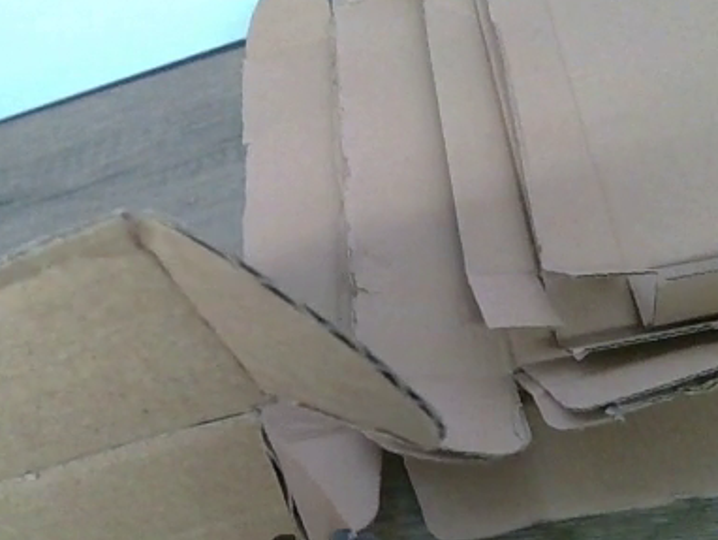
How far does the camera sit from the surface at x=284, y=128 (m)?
0.396 metres
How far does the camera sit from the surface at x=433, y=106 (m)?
0.359 metres
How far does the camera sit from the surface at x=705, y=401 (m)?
0.236 metres
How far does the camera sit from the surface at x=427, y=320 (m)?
0.286 metres
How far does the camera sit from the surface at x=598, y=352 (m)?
0.250 metres
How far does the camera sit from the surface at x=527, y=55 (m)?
0.352 metres
